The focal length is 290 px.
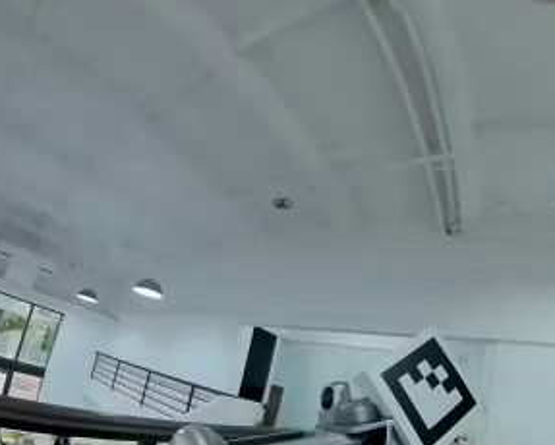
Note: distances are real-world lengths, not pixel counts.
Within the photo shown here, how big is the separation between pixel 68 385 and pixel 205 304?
4356 mm

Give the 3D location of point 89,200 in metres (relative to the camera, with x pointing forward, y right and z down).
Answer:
(4.330, -3.024, -0.536)

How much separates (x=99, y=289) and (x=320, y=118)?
6.521m

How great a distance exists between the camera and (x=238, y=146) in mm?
3410

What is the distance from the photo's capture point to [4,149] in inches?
127.00

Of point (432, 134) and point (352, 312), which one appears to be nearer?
point (432, 134)

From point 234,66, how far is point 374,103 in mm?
1213

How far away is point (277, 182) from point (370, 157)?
115.9 centimetres

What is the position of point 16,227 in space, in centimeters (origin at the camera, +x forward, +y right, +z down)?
(484.3, -545.2, -29.8)

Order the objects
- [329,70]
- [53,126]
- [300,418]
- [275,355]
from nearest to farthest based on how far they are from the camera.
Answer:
[329,70] < [53,126] < [300,418] < [275,355]

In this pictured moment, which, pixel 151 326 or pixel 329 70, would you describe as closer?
pixel 329 70

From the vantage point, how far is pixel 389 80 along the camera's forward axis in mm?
2459

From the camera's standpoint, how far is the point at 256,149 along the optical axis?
342.6 centimetres

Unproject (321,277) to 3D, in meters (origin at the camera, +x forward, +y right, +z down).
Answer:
(4.215, 0.648, 0.761)

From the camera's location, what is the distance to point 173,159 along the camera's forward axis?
368.3 centimetres

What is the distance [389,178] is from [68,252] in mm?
6466

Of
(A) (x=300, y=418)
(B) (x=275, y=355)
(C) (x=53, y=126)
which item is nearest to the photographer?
(C) (x=53, y=126)

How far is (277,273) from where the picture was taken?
15.109ft

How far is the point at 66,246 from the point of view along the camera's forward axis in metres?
5.522

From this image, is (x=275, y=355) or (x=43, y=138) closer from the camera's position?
(x=43, y=138)

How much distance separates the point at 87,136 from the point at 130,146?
57.4 centimetres

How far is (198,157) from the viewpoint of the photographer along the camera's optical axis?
3.619 metres

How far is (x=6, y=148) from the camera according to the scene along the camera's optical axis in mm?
3206
